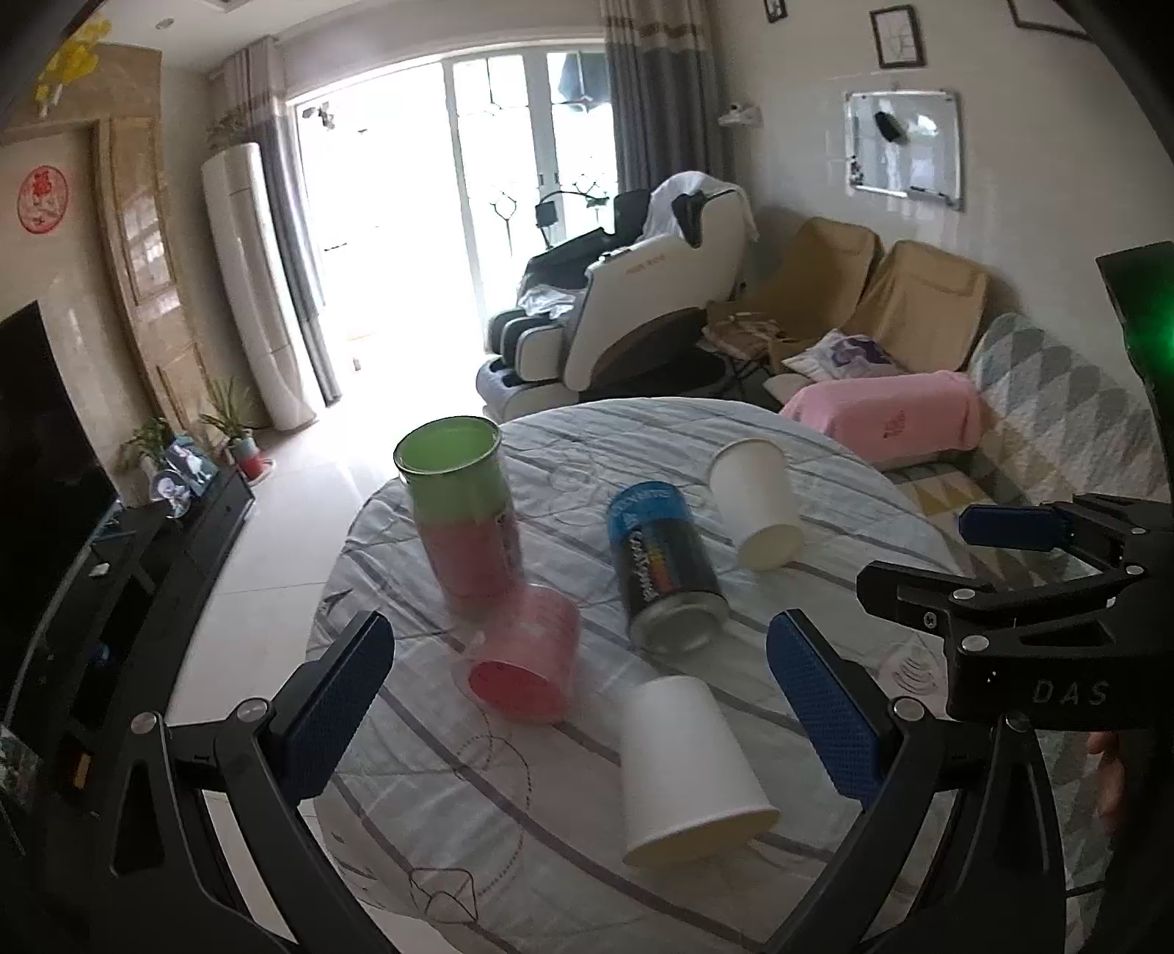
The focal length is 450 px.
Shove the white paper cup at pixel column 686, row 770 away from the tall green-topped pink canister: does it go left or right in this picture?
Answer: right
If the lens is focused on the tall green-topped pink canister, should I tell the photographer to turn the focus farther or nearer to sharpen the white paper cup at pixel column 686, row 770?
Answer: nearer
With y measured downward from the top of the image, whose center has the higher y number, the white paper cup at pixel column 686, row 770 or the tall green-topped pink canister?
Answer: the white paper cup
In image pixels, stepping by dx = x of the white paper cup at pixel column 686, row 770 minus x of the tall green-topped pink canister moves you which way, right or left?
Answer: right
